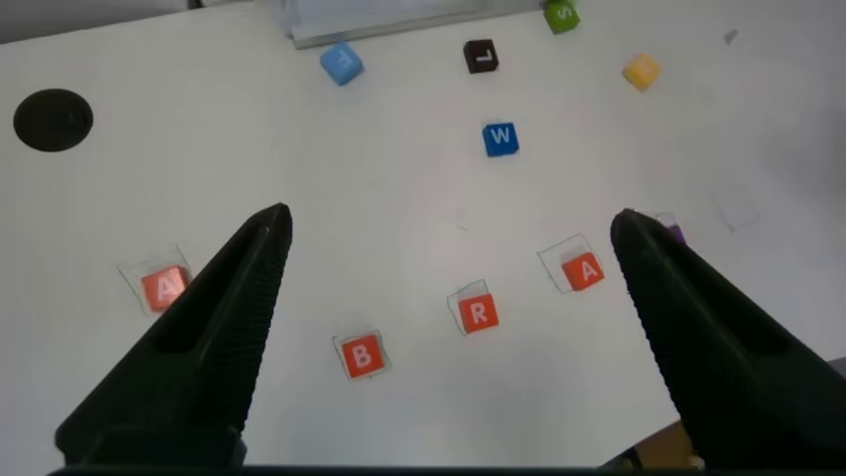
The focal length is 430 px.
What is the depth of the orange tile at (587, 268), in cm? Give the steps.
Actual size: about 3.5 cm
Edges: (569, 279), (598, 263)
Size in the image = sqrt((598 - 569)^2 + (279 - 263)^2) = 33 px
Depth = focal length * actual size / size in the image = 430 * 3.5 / 33 = 45.6 cm
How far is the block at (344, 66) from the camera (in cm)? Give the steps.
Actual size: about 3.5 cm
Edges: (330, 49), (353, 77)
Size in the image = sqrt((353 - 330)^2 + (77 - 49)^2) = 36 px
Depth = focal length * actual size / size in the image = 430 * 3.5 / 36 = 41.8 cm
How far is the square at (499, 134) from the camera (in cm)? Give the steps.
Actual size: about 3.2 cm
Edges: (498, 124), (503, 155)
Size in the image = sqrt((503 - 498)^2 + (155 - 124)^2) = 31 px
Depth = focal length * actual size / size in the image = 430 * 3.2 / 31 = 44.4 cm
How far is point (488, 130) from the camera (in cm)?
43.1
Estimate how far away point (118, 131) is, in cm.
37.4
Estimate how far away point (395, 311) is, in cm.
39.0
